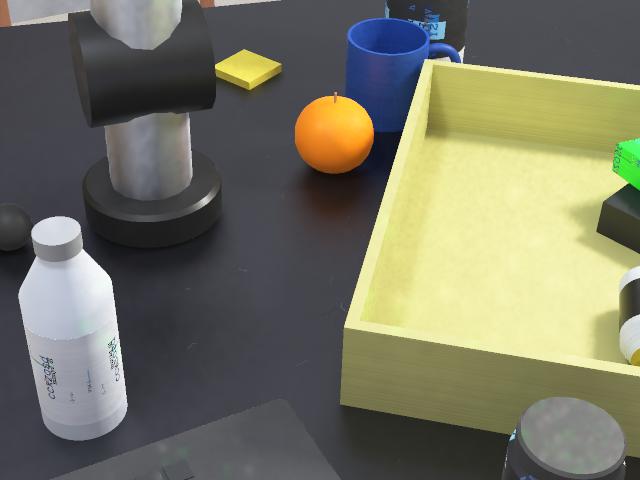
Input: I want to know how far the tile at (x=247, y=69) is from the camera. Give it in inches.
Output: 44.5 in
Input: what is distance of the bottle at (x=72, y=334) to the camera
Give it in inches.
Output: 26.1 in
Input: Does the camera see the mug at (x=388, y=73) from a shorter distance than the ball at (x=14, y=226)? Yes or no?
Output: No
Input: I'd like the distance from the camera to the point at (x=442, y=202). Give it in inches.
Output: 37.5 in
Input: Estimate the camera's range to the point at (x=127, y=323). Give it in inches.
Output: 32.2 in
Input: how far between the bottle at (x=72, y=334) and the mug at (x=388, y=73)
Give it in inches.
Output: 18.5 in
Input: Check whether the distance from the camera to the point at (x=234, y=25) exceeds 20 in. Yes or no?
Output: Yes
Input: Let me know the depth of the point at (x=561, y=193). Give it in inches.
Output: 38.1 in
